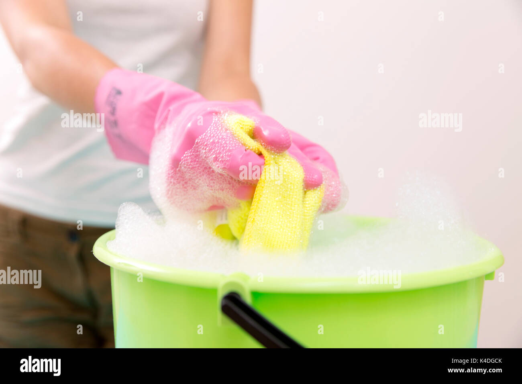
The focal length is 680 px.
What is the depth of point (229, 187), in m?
0.566
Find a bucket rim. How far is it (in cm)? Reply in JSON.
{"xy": [296, 282], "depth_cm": 46.9}
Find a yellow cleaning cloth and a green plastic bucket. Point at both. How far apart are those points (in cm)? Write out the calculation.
Yellow cleaning cloth: pixel (273, 200), depth ~ 55.3 cm
Green plastic bucket: pixel (297, 304), depth ~ 48.3 cm
Gap across the image ~ 7.5 cm
Depth gap = 55.3 - 48.3 = 7.0 cm
Distance = sqrt(gap across the image**2 + depth gap**2) = sqrt(7.5**2 + 7.0**2) = 10.3 cm
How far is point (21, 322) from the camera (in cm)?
82.7
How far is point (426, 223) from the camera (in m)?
0.625
